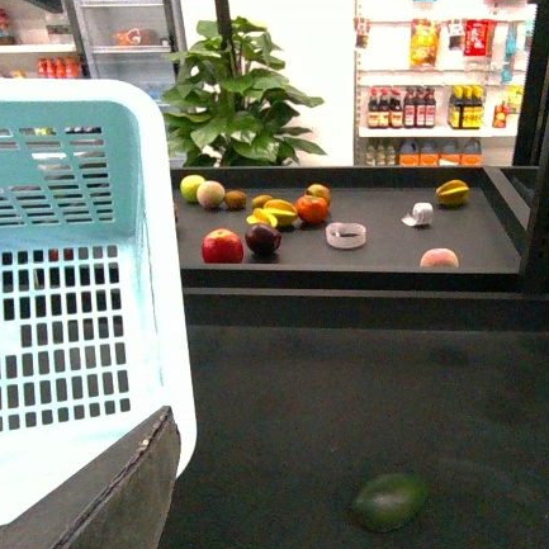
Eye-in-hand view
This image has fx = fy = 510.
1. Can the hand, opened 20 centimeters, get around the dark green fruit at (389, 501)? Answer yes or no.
Yes
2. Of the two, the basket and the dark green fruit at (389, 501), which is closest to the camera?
The basket
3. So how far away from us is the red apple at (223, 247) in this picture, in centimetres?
110.1 centimeters
